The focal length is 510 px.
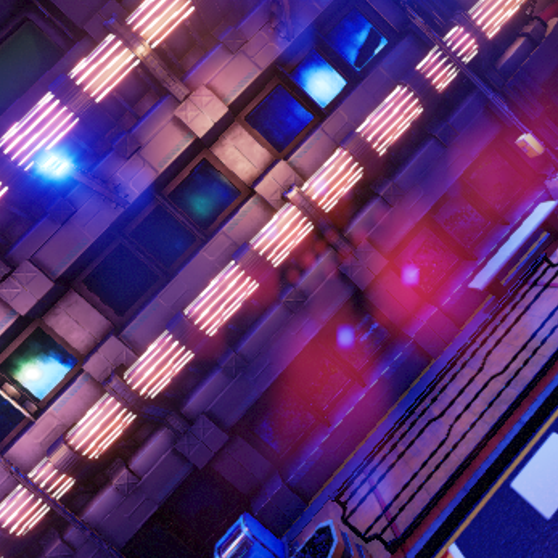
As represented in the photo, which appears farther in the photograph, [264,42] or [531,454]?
[264,42]

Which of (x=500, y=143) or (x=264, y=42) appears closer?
(x=264, y=42)

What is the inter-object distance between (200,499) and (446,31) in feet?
38.3

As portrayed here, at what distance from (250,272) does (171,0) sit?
5.49 m

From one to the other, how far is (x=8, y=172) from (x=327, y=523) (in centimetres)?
831

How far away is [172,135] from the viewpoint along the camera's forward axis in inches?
430

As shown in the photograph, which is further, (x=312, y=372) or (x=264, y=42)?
(x=312, y=372)

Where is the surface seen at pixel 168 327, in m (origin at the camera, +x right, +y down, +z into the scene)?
(-2.07, 0.90, 10.26)

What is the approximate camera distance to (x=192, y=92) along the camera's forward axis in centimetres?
1068

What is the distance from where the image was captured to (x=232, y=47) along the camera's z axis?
1076 cm

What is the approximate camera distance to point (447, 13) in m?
10.7

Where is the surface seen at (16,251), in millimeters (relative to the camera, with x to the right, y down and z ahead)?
(-5173, -586, 10906)

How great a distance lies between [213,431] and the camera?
436 inches

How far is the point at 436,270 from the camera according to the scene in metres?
11.9

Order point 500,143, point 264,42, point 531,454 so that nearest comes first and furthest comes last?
point 531,454 → point 264,42 → point 500,143

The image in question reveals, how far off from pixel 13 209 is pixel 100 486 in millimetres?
5869

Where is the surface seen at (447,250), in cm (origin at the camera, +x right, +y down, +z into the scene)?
(408, -71, 1193)

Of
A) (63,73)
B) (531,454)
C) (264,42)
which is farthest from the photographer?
(264,42)

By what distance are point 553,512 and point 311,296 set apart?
628 centimetres

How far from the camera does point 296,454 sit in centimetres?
1172

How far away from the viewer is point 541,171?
11.6 meters

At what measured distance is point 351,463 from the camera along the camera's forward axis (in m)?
10.9

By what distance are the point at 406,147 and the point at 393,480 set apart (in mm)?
6904
